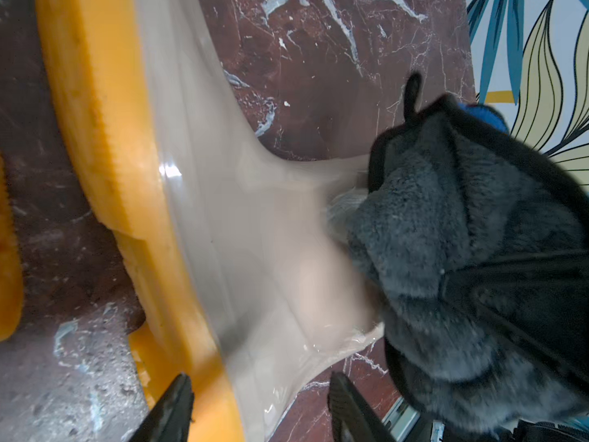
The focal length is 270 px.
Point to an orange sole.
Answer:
(107,134)

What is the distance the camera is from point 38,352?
0.356 ft

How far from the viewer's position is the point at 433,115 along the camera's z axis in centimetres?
14.0

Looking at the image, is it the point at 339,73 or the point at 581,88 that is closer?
the point at 339,73

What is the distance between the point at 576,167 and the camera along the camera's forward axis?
0.452 m

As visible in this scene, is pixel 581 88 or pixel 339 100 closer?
pixel 339 100

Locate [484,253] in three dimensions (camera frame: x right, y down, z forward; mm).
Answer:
(80, 13, 129)

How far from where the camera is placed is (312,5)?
0.226 m

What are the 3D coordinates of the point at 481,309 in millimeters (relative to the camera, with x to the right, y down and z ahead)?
(80, 37, 131)

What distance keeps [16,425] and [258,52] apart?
0.234 meters

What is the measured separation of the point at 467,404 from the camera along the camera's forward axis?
0.140 metres

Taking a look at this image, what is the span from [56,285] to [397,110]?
32.4 centimetres

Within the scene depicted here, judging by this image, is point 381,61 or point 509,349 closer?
point 509,349

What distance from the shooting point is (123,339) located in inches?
5.19

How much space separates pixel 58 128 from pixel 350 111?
0.219 metres

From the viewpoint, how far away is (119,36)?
6.9 cm

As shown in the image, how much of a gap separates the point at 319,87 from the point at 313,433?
0.265m

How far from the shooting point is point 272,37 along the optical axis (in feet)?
0.656
